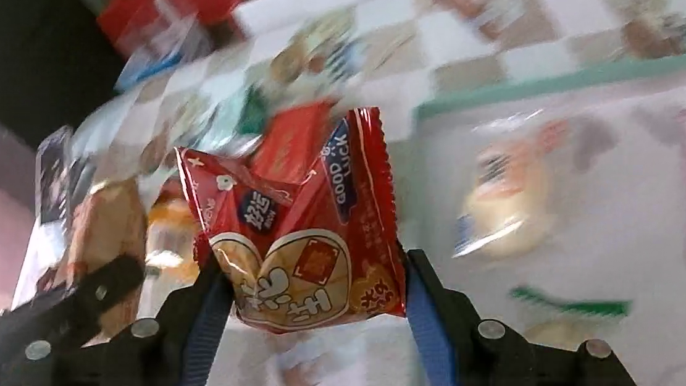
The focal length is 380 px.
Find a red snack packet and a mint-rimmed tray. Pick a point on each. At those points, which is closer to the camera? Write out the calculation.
Red snack packet: pixel (301, 227), depth ≈ 9.9 cm
Mint-rimmed tray: pixel (579, 85), depth ≈ 21.0 cm
Comparison: 9.9 < 21.0
Closer to the camera: red snack packet
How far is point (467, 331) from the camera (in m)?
0.07
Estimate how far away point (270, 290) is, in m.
0.10
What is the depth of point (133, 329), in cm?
7.4
